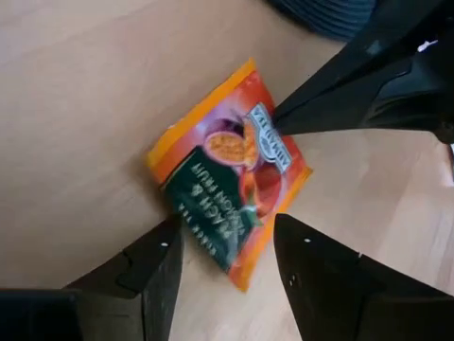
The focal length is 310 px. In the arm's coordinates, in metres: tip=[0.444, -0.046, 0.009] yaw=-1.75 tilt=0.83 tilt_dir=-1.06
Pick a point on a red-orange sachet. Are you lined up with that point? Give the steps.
Red-orange sachet: at (230, 170)
Going straight down, the gripper lands at: (211, 227)
Offset right in the image ≈ 0.009 m
Offset up in the image ≈ 0.022 m
Image right, in the arm's axes = (cos(yaw), sin(yaw)) = (cos(-1.75), sin(-1.75)) = (-0.178, -0.984)
Image up, in the arm's axes = (-sin(yaw), cos(yaw)) = (0.984, -0.178)
Move = offset right × image right + offset up × image up = 0.009 × (-0.178, -0.984) + 0.022 × (0.984, -0.178) = (0.020, -0.013) m
Target = tip + move = (0.444, -0.046) + (0.020, -0.013) = (0.464, -0.059) m
Length of the move = √(0.020² + (-0.013)²) = 0.024 m
Lined up (within 0.02 m)? 0.024 ≥ 0.02, so no
